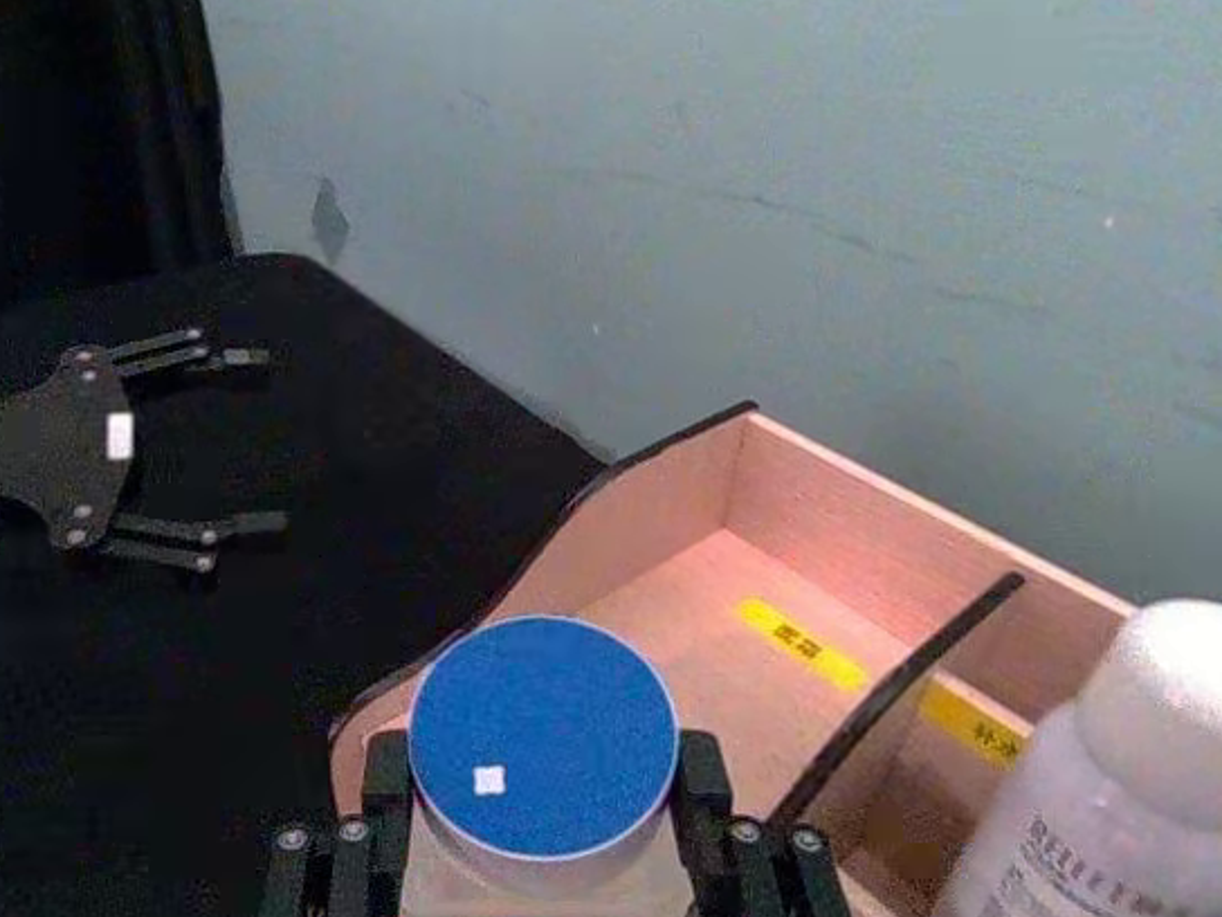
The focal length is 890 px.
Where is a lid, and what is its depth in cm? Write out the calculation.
Position in the image: (1153, 702)
Endpoints: (1151, 605), (1151, 805)
Size in the image = 805 - 605 = 200 px
True size ≈ 3.7 cm
Depth = focal length · true size / size in the image = 890 · 3.7 / 200 = 16.5 cm
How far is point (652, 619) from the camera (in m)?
0.318
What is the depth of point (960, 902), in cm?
20.9
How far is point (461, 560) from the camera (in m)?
0.477
